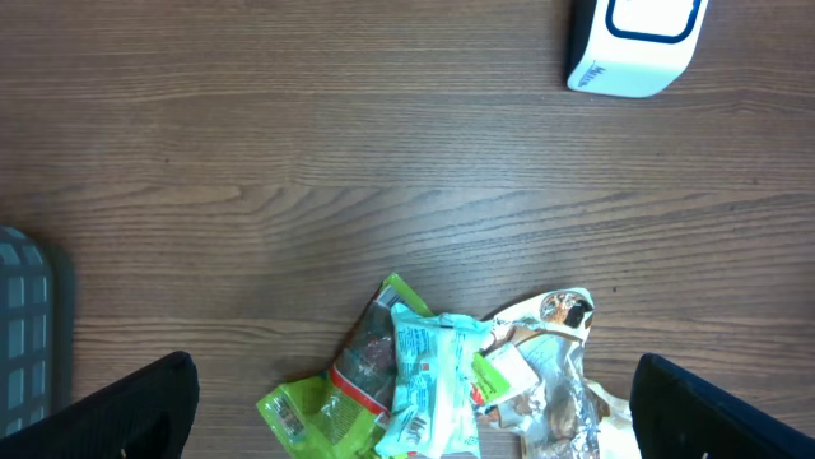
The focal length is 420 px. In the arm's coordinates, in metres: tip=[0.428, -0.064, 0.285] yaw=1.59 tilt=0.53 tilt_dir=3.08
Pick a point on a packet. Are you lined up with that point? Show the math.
Packet: pixel (324, 412)
Going straight down, the gripper lands at: (395, 289)
Offset right in the picture ≈ -0.057 m
Offset up in the picture ≈ -0.097 m
Picture right, in the arm's axes = (cos(yaw), sin(yaw)) = (cos(1.59), sin(1.59)) = (-0.019, 1.000)
Picture up, in the arm's axes = (-sin(yaw), cos(yaw)) = (-1.000, -0.019)
Move = offset right · picture right + offset up · picture up = -0.057 · (-0.019, 1.000) + (-0.097) · (-1.000, -0.019) = (0.098, -0.055) m
Target = tip + move = (0.428, -0.064) + (0.098, -0.055) = (0.526, -0.119) m
Distance to move = √(0.098² + (-0.055)²) = 0.112 m
Lined up (within 0.02 m)? 0.112 ≥ 0.02, so no
